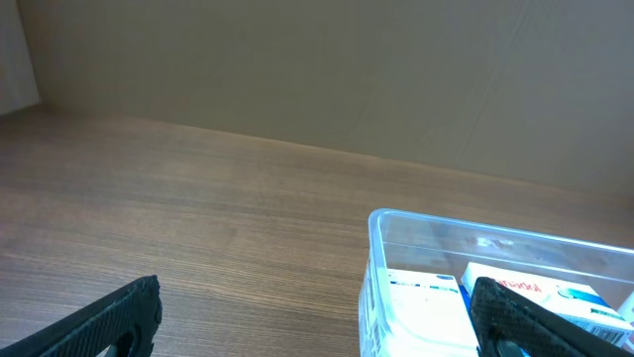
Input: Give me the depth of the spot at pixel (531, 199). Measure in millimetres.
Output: about 574 millimetres
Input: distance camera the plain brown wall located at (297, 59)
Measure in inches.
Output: about 21.5 inches
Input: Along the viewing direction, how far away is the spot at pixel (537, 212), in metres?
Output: about 0.533 metres
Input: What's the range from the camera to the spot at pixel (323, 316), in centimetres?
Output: about 29.4 centimetres
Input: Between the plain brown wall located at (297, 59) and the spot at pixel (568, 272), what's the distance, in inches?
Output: about 18.3 inches
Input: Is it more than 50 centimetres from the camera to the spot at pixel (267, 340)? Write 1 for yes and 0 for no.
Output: 0
